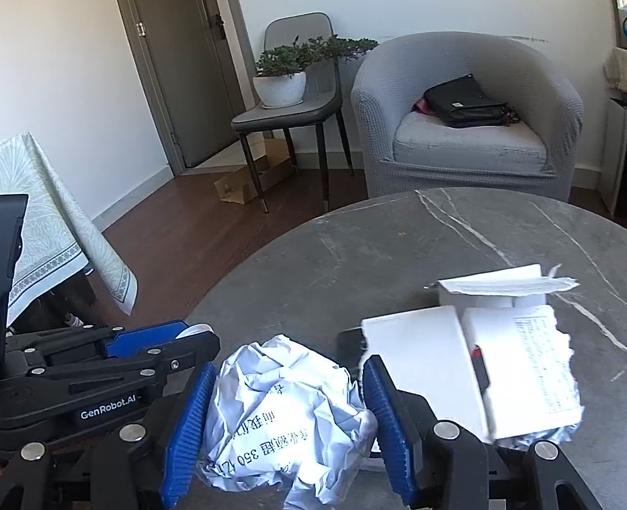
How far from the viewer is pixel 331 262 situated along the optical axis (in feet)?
0.987

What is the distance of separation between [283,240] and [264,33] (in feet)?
5.088

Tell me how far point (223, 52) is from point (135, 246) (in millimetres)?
1809

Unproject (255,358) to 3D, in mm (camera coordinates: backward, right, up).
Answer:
(-102, -17, -31)

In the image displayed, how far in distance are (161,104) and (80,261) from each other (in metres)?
1.924

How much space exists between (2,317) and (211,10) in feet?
9.657

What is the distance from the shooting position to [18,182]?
1.446ft

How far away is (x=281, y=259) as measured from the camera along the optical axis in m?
0.317

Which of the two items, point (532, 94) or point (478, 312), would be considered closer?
point (478, 312)

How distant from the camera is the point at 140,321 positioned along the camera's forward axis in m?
1.091

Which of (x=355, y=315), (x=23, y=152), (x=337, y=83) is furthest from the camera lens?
(x=337, y=83)

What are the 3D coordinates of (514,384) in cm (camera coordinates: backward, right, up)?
(-13.1, 9.0, -5.5)

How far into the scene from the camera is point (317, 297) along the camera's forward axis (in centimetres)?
26.8

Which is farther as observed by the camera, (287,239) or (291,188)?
(291,188)

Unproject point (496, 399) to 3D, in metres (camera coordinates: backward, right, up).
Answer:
(-0.127, 0.079, -0.060)

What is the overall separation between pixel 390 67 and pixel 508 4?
2.222ft

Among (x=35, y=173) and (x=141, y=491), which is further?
(x=35, y=173)

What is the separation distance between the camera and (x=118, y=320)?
1.108 m

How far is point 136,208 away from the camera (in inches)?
79.02

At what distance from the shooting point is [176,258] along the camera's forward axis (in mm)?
1382

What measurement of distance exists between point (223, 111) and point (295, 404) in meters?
2.816

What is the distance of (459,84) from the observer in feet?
3.830

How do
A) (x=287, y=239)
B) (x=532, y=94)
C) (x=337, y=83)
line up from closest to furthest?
(x=287, y=239)
(x=532, y=94)
(x=337, y=83)
